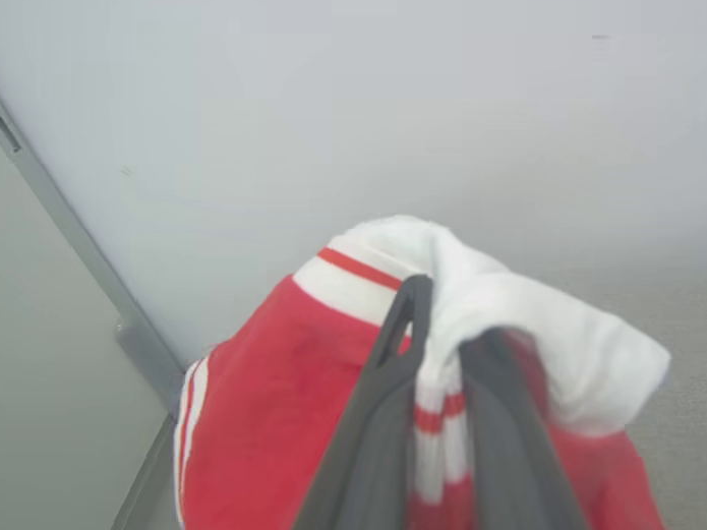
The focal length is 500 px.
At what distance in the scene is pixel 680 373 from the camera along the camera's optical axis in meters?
0.29

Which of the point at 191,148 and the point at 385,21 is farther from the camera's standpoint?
the point at 191,148

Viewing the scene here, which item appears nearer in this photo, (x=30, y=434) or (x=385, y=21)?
(x=385, y=21)

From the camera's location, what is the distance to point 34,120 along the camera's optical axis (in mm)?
623

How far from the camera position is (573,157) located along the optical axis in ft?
1.50

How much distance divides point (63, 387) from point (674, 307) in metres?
0.64

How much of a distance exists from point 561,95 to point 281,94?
0.27 metres

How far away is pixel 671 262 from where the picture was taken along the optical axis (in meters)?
0.49

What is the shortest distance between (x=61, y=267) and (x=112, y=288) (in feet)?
0.26

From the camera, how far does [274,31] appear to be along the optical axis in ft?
1.56

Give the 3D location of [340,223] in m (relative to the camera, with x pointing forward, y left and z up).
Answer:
(0.590, 0.014, 0.049)

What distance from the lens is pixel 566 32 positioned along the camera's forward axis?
395mm

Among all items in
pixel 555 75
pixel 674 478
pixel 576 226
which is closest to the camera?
pixel 674 478

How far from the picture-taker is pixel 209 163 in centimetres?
59.4

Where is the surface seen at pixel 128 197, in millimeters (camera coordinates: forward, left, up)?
(664, 268, 82)

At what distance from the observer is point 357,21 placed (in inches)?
17.61

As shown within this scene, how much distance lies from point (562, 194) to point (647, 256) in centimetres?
12.5

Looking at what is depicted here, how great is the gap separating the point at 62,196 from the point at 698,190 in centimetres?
68.8

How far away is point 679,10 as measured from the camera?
355 millimetres

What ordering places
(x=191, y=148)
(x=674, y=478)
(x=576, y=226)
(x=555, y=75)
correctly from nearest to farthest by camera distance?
(x=674, y=478) < (x=555, y=75) < (x=576, y=226) < (x=191, y=148)

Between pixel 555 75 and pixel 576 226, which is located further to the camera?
pixel 576 226

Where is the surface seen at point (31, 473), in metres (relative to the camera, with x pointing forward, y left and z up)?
(0.579, 0.329, -0.216)

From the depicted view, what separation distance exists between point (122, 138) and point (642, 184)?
0.56 m
